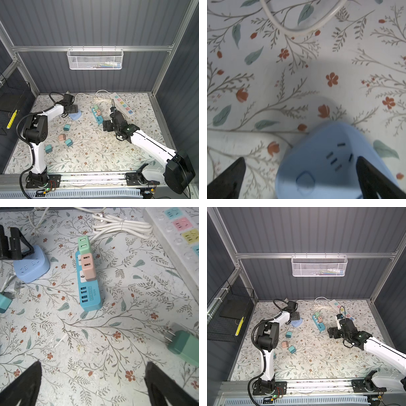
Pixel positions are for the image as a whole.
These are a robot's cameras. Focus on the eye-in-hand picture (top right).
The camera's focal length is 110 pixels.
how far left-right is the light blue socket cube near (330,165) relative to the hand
Right: 1 in
